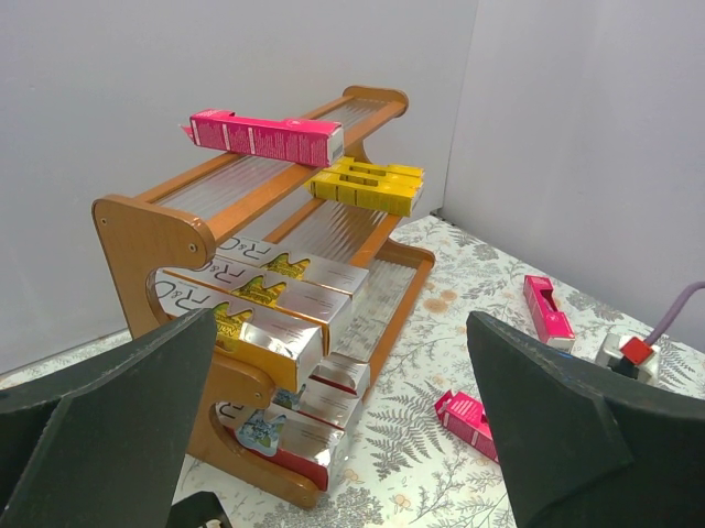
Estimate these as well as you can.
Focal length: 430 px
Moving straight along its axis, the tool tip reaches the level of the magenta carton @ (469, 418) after 4 inches.
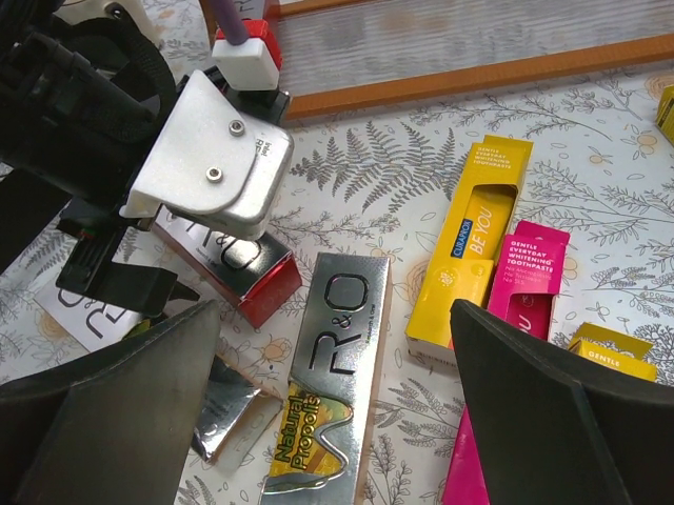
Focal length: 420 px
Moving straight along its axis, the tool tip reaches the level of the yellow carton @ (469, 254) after 4 inches.
